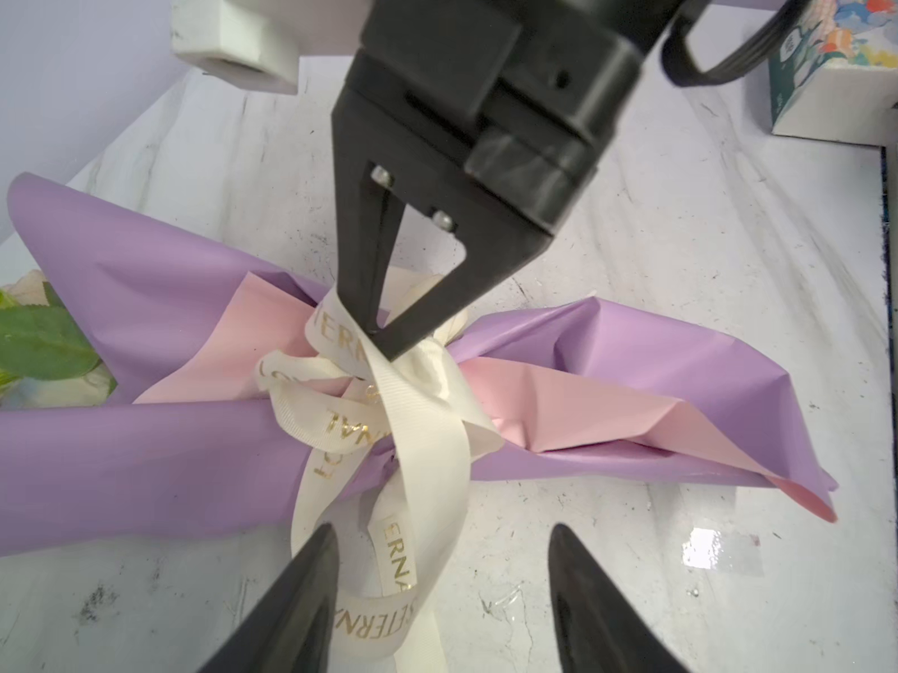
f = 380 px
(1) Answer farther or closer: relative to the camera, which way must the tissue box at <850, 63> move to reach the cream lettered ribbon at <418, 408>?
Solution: Closer.
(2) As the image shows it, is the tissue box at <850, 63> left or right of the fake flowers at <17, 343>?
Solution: Right.
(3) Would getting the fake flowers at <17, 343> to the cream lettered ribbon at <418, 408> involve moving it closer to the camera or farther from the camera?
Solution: Closer.
